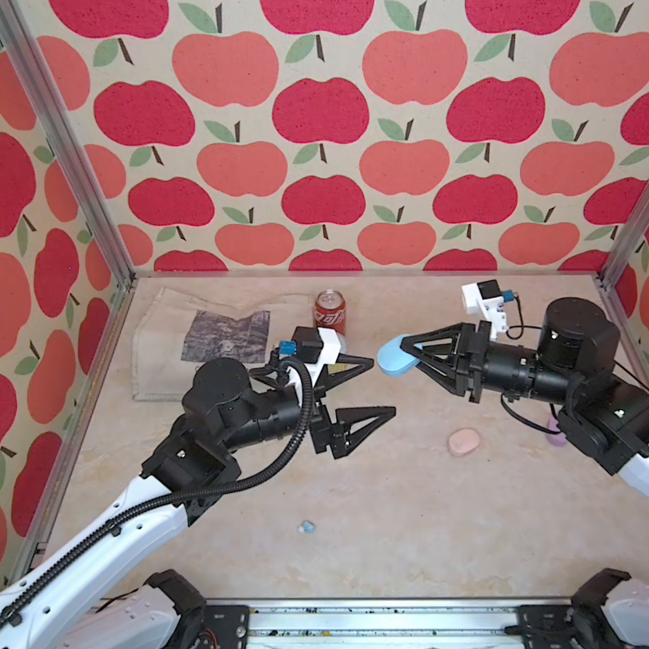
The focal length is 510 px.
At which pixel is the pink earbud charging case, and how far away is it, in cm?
(461, 442), 92.8 cm
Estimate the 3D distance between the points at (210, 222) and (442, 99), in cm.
57.4
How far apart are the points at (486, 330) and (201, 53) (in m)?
0.717
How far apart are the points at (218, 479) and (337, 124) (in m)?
0.739
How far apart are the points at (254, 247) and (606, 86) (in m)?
0.802
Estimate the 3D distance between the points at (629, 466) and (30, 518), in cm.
96.3
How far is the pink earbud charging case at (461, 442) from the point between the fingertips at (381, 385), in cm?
37.6
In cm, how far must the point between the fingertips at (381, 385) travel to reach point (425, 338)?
7.9
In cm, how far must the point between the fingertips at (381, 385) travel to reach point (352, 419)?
8.3
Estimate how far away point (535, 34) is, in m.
0.880
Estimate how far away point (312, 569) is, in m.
0.814
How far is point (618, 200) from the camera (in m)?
1.108
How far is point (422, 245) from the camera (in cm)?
122.0
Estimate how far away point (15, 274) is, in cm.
88.5
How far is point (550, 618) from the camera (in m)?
0.765
